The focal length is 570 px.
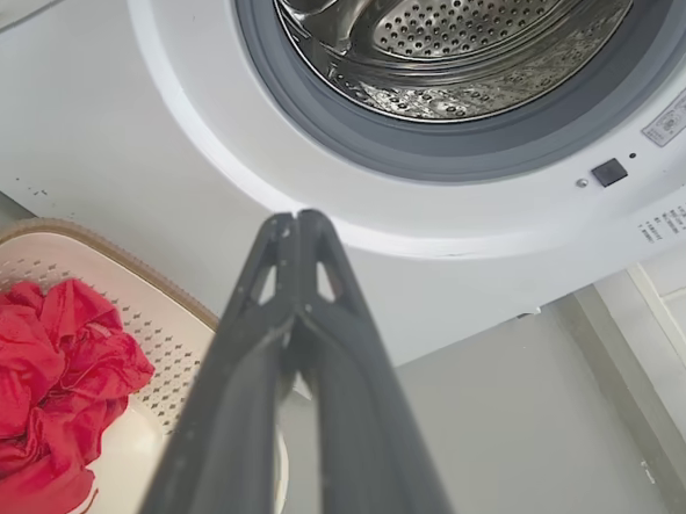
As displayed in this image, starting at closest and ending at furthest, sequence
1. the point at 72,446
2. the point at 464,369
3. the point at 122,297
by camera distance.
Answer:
the point at 72,446 < the point at 122,297 < the point at 464,369

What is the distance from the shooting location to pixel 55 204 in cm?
56.1

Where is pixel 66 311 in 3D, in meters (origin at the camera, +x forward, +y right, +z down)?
(0.474, -0.234, 0.047)

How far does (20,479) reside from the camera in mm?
413

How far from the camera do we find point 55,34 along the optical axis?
42.7 centimetres

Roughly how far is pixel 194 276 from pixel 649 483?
1544mm

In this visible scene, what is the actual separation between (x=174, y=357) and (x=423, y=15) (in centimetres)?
55.5

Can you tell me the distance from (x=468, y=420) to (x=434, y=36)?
2.289 ft

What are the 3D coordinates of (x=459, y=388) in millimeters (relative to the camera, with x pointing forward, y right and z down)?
(1141, 217, 249)

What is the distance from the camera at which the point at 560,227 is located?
1.756 ft

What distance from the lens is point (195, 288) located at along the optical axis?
0.63m

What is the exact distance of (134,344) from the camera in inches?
20.06

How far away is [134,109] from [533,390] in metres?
1.18

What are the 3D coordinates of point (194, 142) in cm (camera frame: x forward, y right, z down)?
(48.8, -13.2, -10.0)

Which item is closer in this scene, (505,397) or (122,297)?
(122,297)

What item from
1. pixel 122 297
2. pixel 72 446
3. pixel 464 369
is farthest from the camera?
pixel 464 369

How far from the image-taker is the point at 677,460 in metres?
1.80

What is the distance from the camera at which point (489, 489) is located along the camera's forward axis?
105.5 centimetres

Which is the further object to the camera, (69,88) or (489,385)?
(489,385)

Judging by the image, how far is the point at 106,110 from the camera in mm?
474

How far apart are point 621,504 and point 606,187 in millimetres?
1228

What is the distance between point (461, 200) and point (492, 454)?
73.5cm

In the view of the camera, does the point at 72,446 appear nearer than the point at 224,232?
Yes
